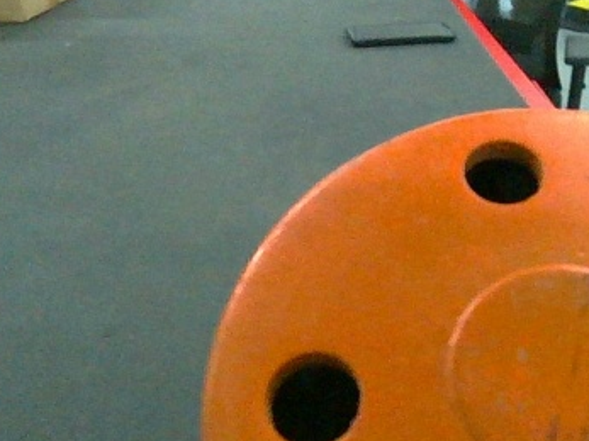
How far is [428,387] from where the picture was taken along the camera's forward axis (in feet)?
0.223

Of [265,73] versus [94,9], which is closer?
[265,73]

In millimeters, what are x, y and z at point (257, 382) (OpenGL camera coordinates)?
(-4, -17, -74)

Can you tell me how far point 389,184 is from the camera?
0.266ft

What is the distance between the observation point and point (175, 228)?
23.48 inches

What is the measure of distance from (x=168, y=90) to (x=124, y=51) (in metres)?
0.200

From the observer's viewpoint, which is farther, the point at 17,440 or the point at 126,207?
the point at 126,207

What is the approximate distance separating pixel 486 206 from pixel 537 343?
0.018 m

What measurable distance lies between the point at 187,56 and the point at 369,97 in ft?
1.057

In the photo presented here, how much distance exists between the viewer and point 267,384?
0.240 ft

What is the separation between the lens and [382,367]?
7.0 cm

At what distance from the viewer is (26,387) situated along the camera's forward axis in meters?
0.435

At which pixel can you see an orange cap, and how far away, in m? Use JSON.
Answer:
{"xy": [569, 396], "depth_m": 0.063}

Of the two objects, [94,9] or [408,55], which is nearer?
[408,55]

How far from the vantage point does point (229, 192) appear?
652 millimetres

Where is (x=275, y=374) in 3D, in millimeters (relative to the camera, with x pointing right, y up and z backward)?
(-2, -17, -74)

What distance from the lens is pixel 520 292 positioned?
69 mm

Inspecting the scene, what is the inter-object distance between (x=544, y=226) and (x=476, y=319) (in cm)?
1.4
